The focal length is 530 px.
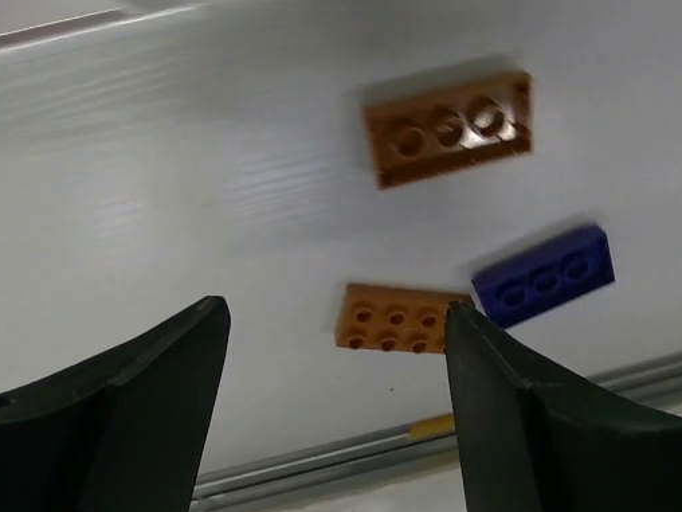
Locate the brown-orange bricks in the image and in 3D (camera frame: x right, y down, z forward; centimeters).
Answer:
(399, 317), at (2.8, 2.9, 25.0)

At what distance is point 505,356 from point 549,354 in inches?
8.40

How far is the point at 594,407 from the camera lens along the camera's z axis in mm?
74

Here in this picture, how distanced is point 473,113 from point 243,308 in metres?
0.13

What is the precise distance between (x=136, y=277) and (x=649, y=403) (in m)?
0.31

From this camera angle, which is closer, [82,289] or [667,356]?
[82,289]

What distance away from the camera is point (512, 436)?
8.2 centimetres

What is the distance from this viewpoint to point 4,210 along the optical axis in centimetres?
20.4

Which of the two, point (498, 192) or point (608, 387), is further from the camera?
point (608, 387)

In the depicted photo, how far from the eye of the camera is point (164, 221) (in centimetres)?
21.6

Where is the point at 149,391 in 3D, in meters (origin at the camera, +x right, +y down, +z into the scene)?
(-0.035, 0.025, 0.098)

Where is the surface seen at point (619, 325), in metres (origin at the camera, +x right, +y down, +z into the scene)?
(0.154, 0.039, 0.286)

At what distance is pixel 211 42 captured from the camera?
181mm

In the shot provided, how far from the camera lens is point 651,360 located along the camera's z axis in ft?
1.01

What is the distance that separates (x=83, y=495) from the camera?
7.6cm

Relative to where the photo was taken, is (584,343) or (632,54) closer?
(632,54)

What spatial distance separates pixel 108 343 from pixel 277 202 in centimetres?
10.6

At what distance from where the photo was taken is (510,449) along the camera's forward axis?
82 millimetres
